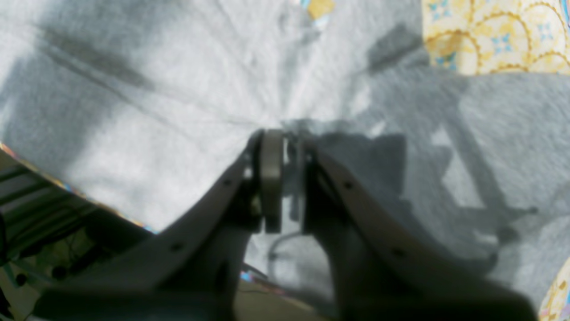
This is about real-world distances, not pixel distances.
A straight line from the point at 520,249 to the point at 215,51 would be 0.23 m long.
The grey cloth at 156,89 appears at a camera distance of 0.16 m.
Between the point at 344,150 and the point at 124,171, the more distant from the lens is the point at 124,171.
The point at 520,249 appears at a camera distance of 0.16 m.
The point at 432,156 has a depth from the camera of 0.15 m.
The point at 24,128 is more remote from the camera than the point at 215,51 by 0.03 m.
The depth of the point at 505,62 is 0.13 m.
